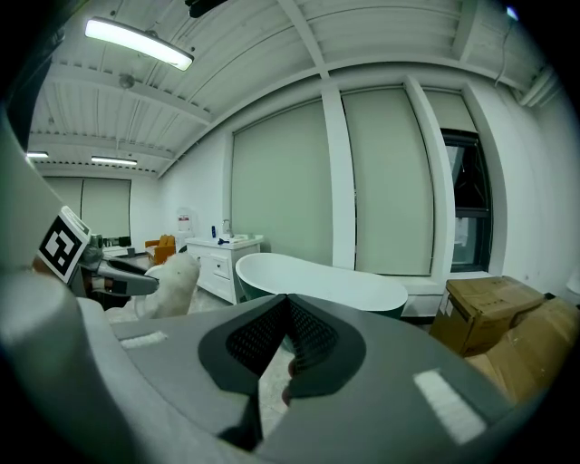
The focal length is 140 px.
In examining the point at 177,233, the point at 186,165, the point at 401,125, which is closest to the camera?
the point at 401,125

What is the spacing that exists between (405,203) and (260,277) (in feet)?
4.777

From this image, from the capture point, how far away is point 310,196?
4.560 ft

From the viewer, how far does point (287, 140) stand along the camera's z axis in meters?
1.463

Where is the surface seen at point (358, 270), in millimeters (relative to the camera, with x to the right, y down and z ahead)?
(676, 402, 1236)

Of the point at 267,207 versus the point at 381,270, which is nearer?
the point at 381,270

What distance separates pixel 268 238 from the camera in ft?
5.449

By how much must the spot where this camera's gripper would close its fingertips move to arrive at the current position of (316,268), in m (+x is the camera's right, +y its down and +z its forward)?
(0.256, 0.306, 1.114)

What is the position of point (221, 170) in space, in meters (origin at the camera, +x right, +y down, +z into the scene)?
(-0.995, -0.862, 1.803)

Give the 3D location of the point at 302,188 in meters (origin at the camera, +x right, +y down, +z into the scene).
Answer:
(0.135, -0.434, 1.425)

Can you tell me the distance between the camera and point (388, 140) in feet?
3.295

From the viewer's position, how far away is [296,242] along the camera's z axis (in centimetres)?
149.2

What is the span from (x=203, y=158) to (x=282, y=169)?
1.628 m

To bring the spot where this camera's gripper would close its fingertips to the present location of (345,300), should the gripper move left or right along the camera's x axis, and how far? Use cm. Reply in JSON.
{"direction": "right", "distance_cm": 48.7}

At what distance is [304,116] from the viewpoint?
1.348m

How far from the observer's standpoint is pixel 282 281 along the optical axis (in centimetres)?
123.0

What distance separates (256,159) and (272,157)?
0.249m

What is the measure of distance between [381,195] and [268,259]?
1223mm

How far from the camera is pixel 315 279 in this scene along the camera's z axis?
120.0 centimetres

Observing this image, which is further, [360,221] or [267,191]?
[267,191]

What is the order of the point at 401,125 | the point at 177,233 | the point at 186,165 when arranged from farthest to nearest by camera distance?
the point at 186,165, the point at 177,233, the point at 401,125

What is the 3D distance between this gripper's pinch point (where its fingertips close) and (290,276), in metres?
1.213

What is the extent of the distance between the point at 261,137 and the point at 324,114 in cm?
89.1

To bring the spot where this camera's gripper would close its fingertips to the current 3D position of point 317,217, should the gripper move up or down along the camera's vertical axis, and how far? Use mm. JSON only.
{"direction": "up", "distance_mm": 181}

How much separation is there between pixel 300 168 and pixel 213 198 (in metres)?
1.384

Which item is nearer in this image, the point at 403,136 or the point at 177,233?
the point at 403,136

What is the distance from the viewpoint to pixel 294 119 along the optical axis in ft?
4.590
